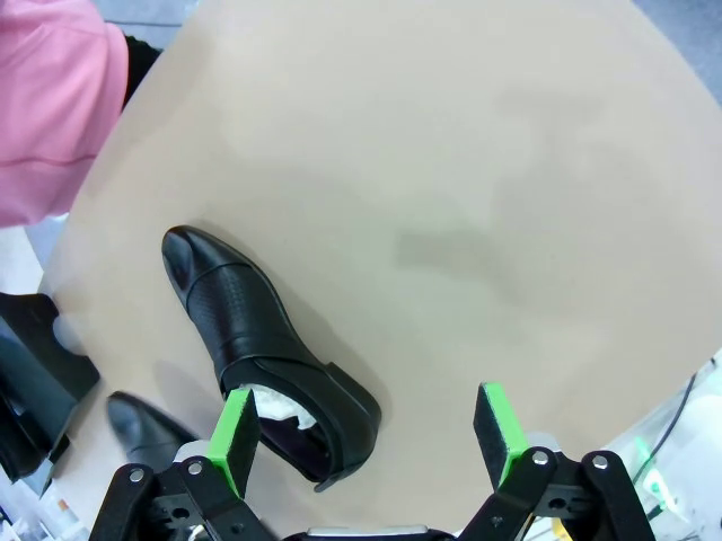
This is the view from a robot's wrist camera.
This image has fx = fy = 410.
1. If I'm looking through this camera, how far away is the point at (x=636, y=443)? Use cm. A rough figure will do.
42 centimeters.
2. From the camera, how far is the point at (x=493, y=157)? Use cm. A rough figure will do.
30 centimeters.
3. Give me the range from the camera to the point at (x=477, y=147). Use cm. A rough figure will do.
30 centimeters.
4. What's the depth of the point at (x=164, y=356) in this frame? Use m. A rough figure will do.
0.43 meters.
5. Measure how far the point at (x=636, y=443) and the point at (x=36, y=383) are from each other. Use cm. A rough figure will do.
81 centimeters.
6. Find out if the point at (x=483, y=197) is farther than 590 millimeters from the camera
No.
